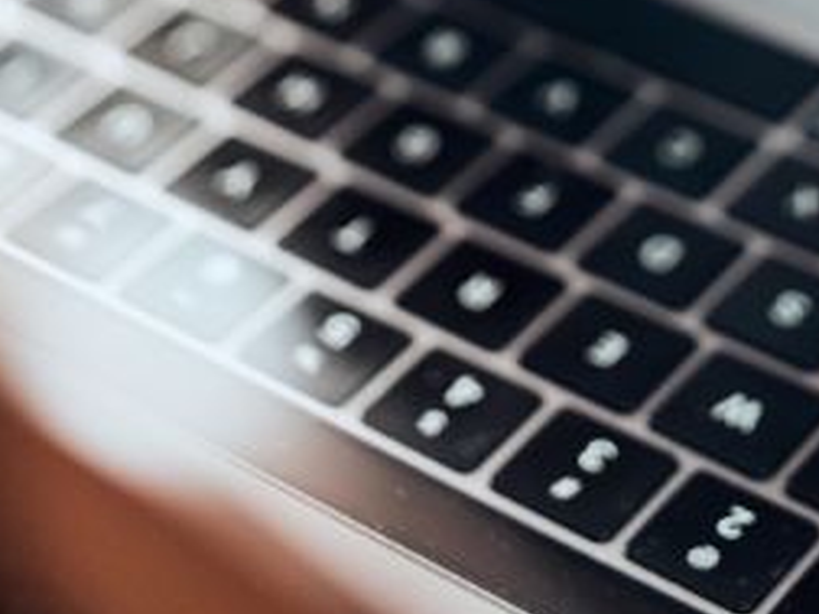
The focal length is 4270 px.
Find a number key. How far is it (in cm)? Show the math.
Pixel: (723, 544)
Endpoints: (635, 534), (804, 550)
Size in the image = √((804 − 635)² + (550 − 534)²) = 170 px
True size ≈ 1.8 cm
Distance from the camera = focal length × true size ÷ size in the image = 4270 × 1.8 ÷ 170 = 45.2 cm
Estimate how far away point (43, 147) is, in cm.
51.9
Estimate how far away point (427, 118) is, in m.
0.524
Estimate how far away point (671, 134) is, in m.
0.519
